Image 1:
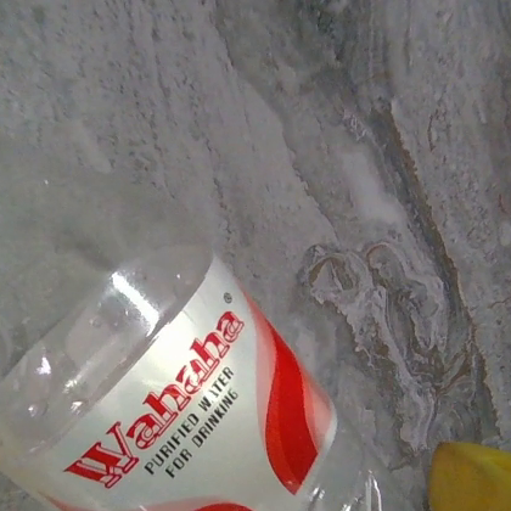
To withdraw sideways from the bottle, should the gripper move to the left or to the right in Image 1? Right
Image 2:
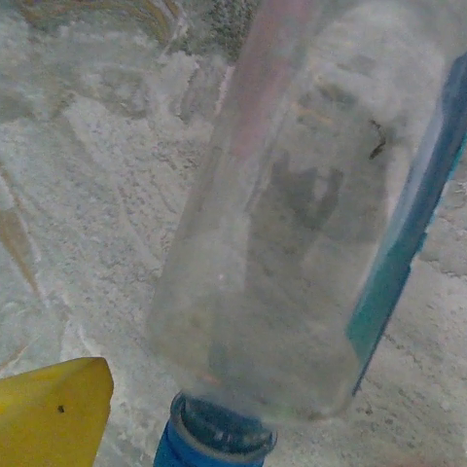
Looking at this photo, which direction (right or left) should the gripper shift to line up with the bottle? Right
